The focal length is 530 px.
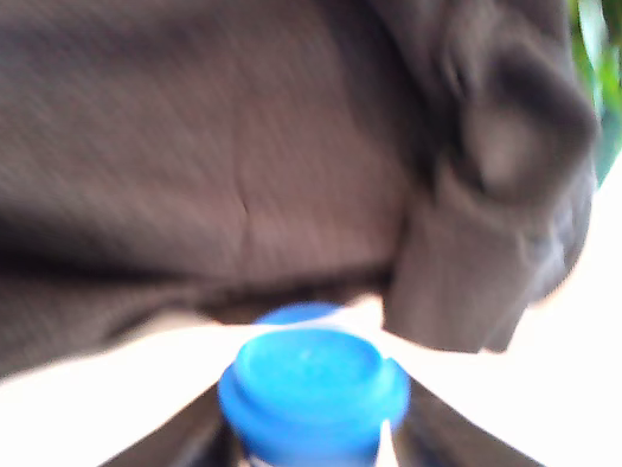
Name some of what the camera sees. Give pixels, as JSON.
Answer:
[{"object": "capsule", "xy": [312, 408]}]

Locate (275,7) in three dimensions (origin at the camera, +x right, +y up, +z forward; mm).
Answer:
(-16, 102, 246)

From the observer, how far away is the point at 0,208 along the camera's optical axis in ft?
0.663

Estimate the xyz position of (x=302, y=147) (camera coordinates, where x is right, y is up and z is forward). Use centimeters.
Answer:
(-0.4, 4.2, 26.5)

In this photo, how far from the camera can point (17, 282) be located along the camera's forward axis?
22.1cm

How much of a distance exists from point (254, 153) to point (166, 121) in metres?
0.043

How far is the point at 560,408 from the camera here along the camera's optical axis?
290 millimetres

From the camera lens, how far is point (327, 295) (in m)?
0.303

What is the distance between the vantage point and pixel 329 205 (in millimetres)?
277

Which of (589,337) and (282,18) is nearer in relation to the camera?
(282,18)

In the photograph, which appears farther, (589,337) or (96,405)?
(589,337)

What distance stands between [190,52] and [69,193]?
8.0cm

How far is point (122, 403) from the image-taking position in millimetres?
250

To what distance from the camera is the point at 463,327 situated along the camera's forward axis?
298mm

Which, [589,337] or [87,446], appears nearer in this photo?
[87,446]

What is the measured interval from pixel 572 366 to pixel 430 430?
0.267 meters

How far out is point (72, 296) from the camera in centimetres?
23.3

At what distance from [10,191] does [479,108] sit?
0.686ft
